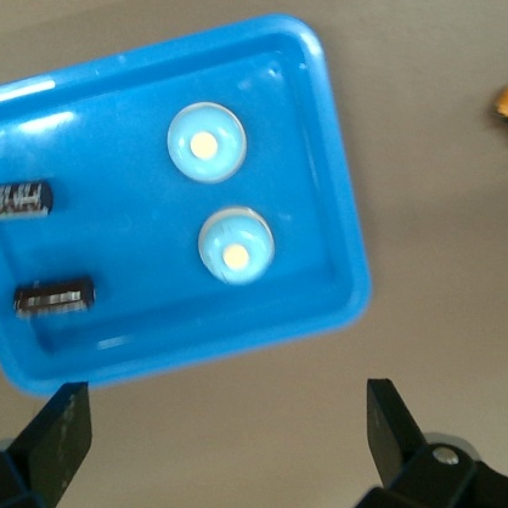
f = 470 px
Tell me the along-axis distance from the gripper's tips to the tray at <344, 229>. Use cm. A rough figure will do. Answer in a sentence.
Along the tool axis, the tray at <344, 229> sits beyond the tool tip by 23 centimetres.
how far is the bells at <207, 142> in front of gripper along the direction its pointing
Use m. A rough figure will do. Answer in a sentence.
The approach-axis offset between the TCP and the bells at <207, 142> is 0.21 metres.
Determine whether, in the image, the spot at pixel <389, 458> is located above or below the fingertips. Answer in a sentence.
The spot at pixel <389, 458> appears below the fingertips in the image.
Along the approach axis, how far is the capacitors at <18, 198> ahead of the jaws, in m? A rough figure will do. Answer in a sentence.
The axial distance from the jaws to the capacitors at <18, 198> is 0.23 metres.
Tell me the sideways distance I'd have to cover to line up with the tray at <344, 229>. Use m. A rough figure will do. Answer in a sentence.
To line the gripper up with the tray at <344, 229>, it needs to move 0.08 metres right.
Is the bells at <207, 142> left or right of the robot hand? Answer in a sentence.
The bells at <207, 142> is positioned to the gripper's left.
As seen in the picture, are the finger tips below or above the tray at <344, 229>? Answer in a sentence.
The finger tips appear below the tray at <344, 229> in the picture.
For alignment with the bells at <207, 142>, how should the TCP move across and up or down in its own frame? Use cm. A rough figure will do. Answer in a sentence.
Aligning the claw with the bells at <207, 142> in the tool frame takes 3 centimetres left and 9 centimetres up.
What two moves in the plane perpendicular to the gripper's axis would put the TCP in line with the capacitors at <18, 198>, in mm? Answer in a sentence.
In the gripper's frame, pointing the fingers straight at the capacitors at <18, 198> calls for a shift of 184 millimetres left and 50 millimetres up.
